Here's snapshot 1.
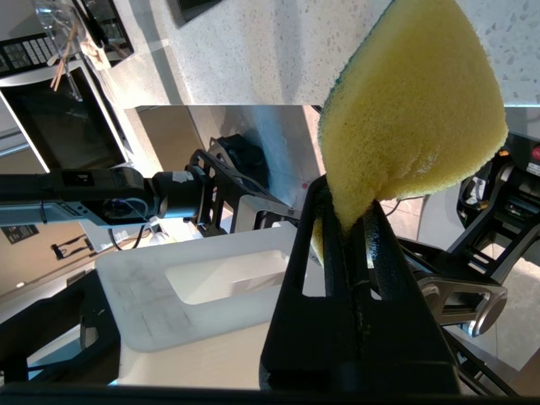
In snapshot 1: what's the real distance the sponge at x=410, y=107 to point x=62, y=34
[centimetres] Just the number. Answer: 137.4
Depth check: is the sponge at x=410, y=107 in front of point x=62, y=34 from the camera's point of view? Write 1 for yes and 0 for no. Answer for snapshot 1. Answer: 1
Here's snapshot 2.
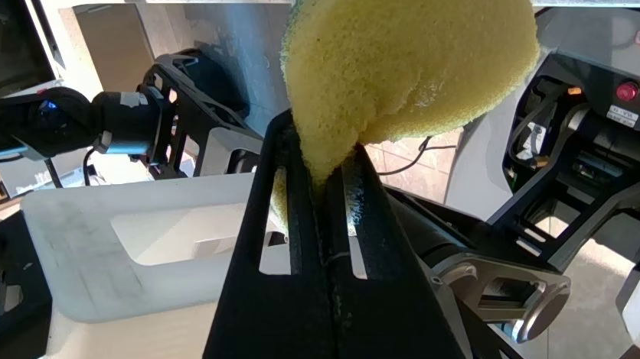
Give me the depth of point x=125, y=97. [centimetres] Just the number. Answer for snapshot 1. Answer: 109.8
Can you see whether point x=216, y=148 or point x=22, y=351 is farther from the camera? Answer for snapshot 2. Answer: point x=216, y=148
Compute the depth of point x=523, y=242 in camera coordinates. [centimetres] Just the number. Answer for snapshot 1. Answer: 76.9
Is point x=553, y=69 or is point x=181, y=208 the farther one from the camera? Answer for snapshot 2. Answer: point x=553, y=69
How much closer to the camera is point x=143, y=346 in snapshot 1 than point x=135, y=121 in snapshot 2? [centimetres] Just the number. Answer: 37.5
